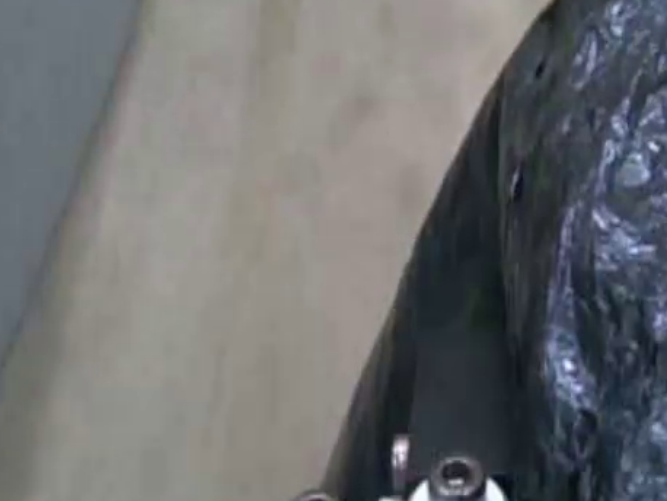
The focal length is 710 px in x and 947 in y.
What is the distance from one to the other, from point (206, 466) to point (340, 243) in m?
0.169

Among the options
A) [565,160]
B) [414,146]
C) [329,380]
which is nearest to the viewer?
[565,160]

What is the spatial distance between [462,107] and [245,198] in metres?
0.201

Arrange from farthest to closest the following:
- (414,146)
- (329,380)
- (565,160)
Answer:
(414,146)
(329,380)
(565,160)

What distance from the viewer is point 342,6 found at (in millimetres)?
736

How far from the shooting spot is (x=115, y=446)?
1.816ft

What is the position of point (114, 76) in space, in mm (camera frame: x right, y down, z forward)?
(-202, -123, 737)

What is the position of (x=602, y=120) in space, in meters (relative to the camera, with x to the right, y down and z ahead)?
(0.043, -0.016, 0.110)

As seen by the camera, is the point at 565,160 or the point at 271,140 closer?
the point at 565,160

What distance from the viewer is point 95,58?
0.701 meters

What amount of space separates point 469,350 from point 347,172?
51.7 centimetres

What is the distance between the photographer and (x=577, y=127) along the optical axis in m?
0.113

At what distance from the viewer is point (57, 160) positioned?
25.56 inches

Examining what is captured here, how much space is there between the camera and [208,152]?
0.673m

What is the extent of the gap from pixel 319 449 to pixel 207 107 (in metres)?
0.294

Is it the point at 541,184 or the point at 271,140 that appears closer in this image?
the point at 541,184

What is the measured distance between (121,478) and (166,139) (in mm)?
247

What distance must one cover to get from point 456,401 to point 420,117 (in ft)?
1.798

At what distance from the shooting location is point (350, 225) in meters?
0.608

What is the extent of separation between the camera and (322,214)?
2.030 feet

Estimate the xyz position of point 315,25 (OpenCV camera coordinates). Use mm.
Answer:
(-14, -166, 730)

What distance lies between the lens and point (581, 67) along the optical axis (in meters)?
0.117
